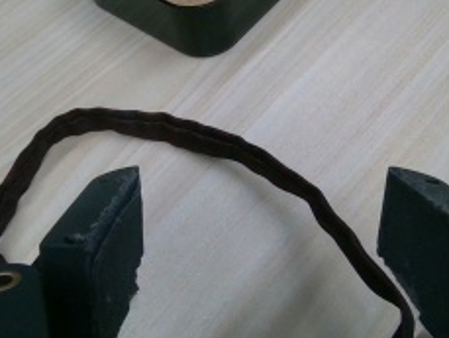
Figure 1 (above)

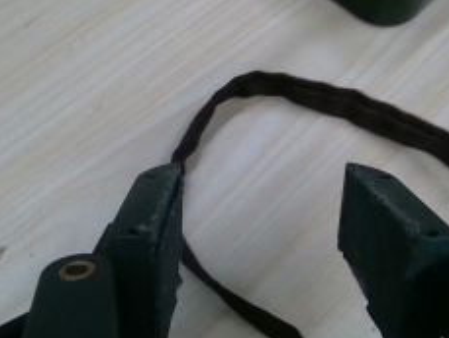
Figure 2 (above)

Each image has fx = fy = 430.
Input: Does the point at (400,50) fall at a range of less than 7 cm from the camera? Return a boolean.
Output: False
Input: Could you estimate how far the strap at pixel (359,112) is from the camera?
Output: Approx. 16.7 cm.
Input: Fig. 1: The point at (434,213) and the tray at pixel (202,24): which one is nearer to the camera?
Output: The point at (434,213).
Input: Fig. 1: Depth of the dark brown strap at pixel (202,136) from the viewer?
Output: Approx. 17.8 cm.
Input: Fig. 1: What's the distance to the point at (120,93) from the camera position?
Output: Approx. 20.0 cm.
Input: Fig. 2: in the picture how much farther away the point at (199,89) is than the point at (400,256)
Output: Approx. 10.3 cm.
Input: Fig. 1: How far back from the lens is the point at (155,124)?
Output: Approx. 18.3 cm.
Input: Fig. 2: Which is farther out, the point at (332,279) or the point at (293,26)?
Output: The point at (293,26).
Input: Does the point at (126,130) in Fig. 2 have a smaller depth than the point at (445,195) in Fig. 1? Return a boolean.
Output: False
